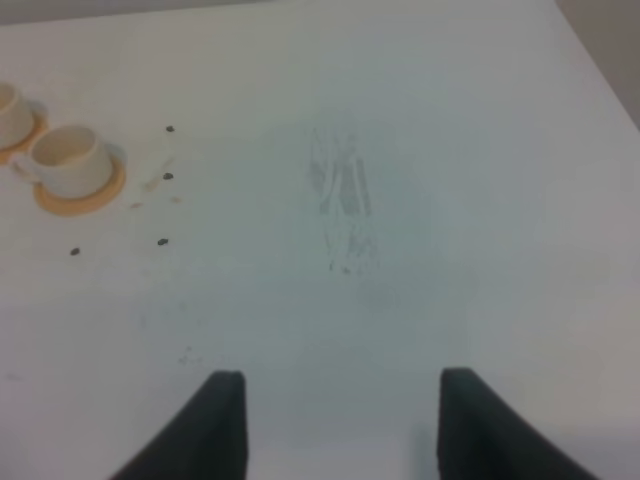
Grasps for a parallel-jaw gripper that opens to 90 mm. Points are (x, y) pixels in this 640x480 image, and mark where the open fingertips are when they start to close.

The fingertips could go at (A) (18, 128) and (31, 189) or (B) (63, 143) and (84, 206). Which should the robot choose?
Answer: B

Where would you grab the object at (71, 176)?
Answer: [[17, 185], [124, 158]]

